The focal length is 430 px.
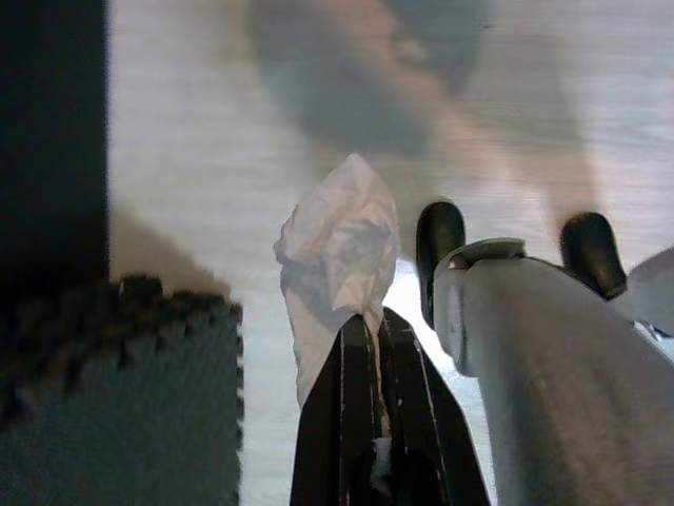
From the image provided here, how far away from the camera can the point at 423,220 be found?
62.6 cm

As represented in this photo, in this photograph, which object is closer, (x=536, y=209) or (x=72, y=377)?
(x=72, y=377)

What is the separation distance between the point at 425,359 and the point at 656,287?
1.186 feet

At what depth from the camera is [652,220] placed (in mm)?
615

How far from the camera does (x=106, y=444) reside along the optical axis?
0.406 meters

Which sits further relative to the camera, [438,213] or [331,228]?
[438,213]

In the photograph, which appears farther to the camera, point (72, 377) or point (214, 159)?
point (214, 159)

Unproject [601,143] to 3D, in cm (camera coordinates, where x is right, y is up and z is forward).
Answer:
(37.1, 15.4, 60.6)

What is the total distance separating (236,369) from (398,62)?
512mm

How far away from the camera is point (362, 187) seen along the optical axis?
13.2cm

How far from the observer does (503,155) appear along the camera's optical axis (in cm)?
61.0

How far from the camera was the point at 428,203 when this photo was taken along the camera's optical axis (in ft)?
2.069

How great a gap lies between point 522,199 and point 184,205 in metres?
0.503

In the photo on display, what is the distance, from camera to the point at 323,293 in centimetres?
11.9

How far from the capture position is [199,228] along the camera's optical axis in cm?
66.1

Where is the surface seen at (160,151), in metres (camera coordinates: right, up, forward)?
(-0.278, 0.156, 0.661)

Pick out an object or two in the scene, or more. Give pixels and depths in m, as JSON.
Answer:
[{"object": "dark foam mat", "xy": [121, 390], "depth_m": 0.422}, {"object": "crumpled white tissue", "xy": [337, 253], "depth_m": 0.118}]

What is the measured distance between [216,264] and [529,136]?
49.6cm
